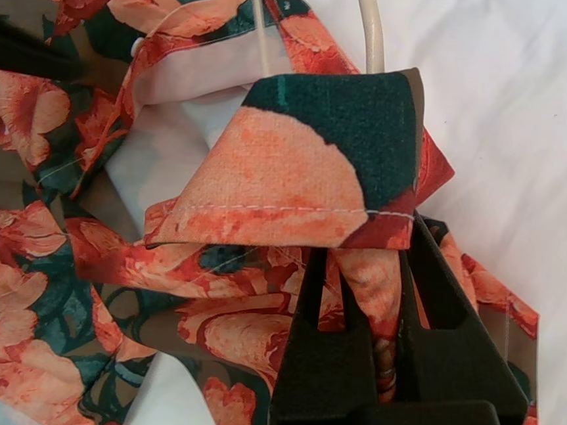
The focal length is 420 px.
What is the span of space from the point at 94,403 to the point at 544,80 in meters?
0.343

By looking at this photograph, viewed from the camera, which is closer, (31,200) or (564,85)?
(564,85)

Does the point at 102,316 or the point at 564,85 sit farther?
the point at 102,316

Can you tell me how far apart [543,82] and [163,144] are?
246 millimetres

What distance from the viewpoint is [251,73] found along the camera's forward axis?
0.833 feet

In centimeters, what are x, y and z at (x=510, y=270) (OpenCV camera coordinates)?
(13.0, 3.3, 22.7)

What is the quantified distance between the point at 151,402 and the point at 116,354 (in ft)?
0.127

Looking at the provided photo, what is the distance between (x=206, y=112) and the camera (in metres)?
0.277

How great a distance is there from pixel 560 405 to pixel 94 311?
292 mm

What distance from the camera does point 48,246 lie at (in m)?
0.318

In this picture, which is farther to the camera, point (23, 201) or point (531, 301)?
point (23, 201)

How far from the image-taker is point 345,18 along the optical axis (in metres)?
0.283

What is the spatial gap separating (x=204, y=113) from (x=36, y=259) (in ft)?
0.526

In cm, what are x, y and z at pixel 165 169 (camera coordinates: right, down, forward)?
(-7.8, -2.9, 29.5)

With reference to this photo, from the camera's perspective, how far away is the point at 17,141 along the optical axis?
0.957 ft

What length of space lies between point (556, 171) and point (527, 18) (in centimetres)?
9.9

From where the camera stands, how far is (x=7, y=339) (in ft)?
0.960

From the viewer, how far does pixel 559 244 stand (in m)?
0.221

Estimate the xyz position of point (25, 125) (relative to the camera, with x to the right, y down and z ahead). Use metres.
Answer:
(-0.164, -0.056, 0.290)

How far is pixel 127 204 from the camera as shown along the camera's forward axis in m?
0.300

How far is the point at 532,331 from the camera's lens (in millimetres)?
199
